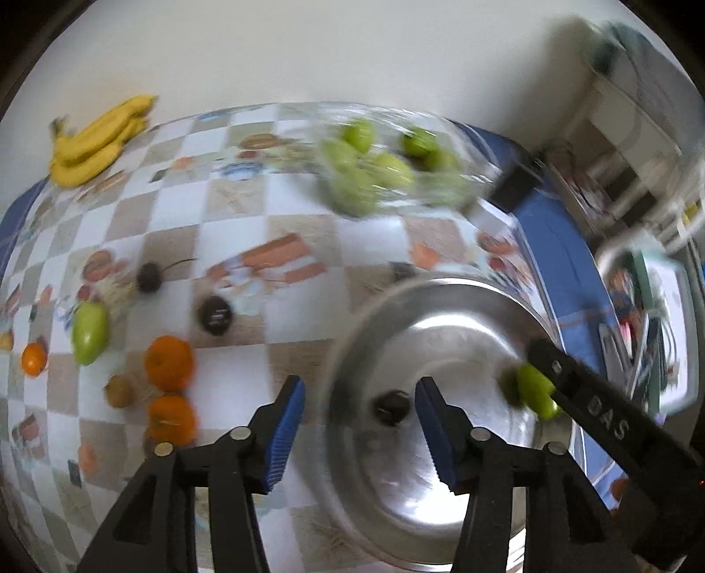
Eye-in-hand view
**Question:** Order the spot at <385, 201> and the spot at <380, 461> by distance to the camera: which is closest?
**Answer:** the spot at <380, 461>

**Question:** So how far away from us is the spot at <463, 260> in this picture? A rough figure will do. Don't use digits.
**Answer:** two hundred fifty-six millimetres

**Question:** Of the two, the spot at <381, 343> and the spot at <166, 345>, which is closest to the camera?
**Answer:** the spot at <166, 345>

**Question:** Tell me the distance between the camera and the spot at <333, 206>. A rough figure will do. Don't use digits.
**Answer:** two hundred fifty-three millimetres

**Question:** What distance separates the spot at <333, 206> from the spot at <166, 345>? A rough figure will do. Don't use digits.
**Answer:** one hundred ninety-five millimetres

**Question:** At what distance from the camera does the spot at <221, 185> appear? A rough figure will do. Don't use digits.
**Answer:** two hundred forty-one millimetres

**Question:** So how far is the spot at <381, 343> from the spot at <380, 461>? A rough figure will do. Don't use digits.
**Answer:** eighty-nine millimetres

